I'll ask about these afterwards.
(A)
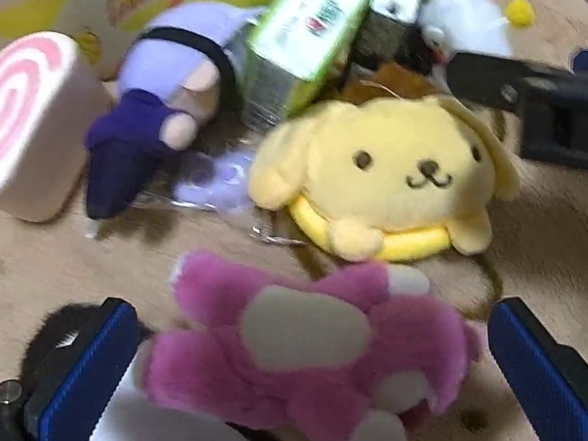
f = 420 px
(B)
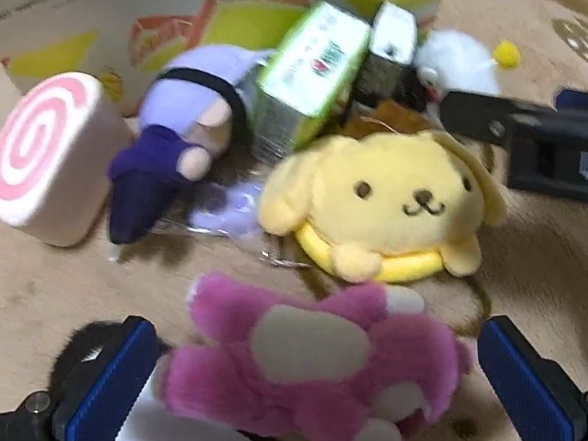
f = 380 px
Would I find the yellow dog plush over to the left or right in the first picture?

right

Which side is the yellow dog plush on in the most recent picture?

right

